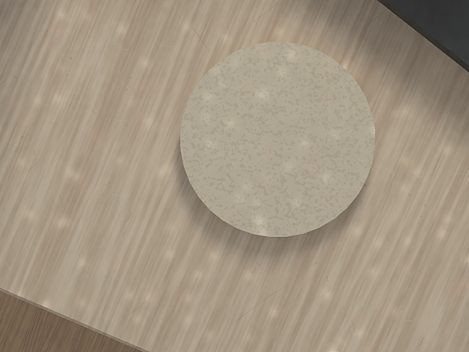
What is the distance between the coaster @ 277,139 and the surface at 308,165, measured point to point (cm)? No need to be exact.
2
Distance between the surface at 377,150 and the surface at 261,204 please
(in cm) No need to be exact.
6
Depth to the coaster @ 277,139, please. (in cm) No need to be exact.
42
Tell me the distance between the camera and the surface at 241,116. (in cm) No need to be exact.
42
How far from the camera would you say the surface at 261,204 is (cm)? No need to be exact.
43
Depth to the surface at 283,59, please. (in cm) No need to be exact.
42
